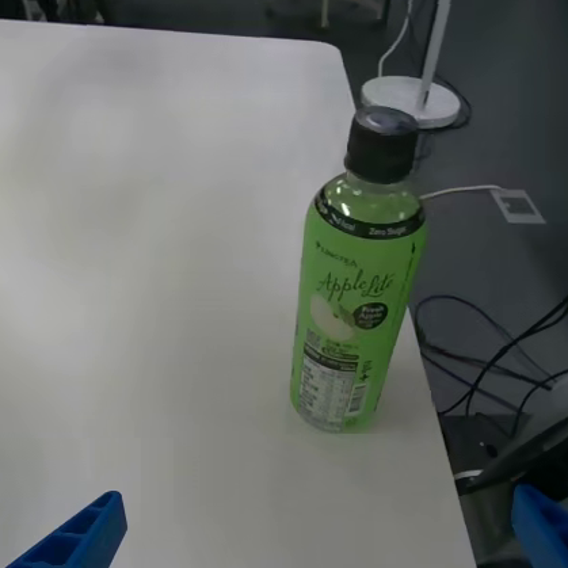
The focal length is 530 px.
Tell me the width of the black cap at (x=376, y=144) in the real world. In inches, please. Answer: About 1.2 inches across.
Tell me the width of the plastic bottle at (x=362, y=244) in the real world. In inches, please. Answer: About 2.3 inches across.
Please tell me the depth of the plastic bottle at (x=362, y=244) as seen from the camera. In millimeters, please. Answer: Roughly 249 millimeters.
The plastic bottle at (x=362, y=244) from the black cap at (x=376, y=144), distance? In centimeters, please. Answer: The distance is about 4.4 centimeters.
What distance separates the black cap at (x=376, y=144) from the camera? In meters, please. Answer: 0.230 meters.
